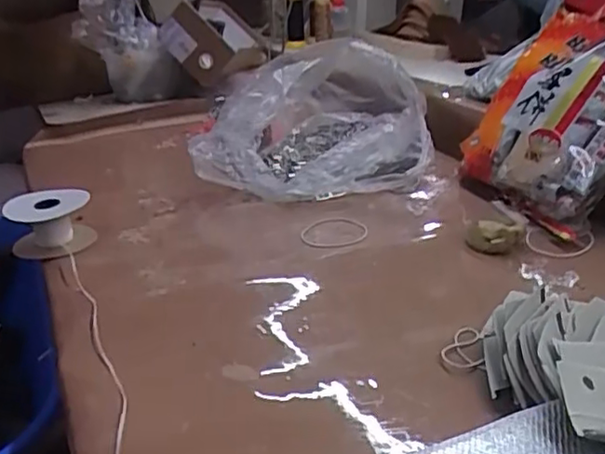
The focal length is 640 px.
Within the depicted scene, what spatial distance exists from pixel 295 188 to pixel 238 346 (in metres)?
0.30

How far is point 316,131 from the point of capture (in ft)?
3.21

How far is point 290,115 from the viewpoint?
101.6 centimetres

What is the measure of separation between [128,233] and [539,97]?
512mm

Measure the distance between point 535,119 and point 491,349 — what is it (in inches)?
14.15

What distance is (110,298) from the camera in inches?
25.07

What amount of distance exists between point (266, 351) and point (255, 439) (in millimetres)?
100

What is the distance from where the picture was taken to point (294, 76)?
32.91 inches

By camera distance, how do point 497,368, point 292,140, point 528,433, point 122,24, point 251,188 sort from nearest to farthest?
1. point 528,433
2. point 497,368
3. point 251,188
4. point 292,140
5. point 122,24

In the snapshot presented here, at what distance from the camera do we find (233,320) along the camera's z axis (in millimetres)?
571

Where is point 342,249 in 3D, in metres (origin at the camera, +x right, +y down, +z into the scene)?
(0.045, 0.026, 0.730)

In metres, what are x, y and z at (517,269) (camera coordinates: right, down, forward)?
(0.227, 0.045, 0.677)

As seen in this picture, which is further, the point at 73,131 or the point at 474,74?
the point at 73,131

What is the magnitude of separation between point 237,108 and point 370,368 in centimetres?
51.7

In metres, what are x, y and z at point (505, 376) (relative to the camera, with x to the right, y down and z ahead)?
(0.146, 0.107, 0.462)

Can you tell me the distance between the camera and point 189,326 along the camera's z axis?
1.904 ft

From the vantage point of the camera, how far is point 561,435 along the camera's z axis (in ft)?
1.32

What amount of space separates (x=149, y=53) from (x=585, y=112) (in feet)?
2.90

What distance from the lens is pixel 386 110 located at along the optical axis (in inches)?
39.47

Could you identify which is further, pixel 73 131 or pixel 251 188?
pixel 73 131

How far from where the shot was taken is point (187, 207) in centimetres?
85.6

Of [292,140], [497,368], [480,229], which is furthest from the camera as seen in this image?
[292,140]

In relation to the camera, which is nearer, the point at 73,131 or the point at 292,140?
the point at 292,140
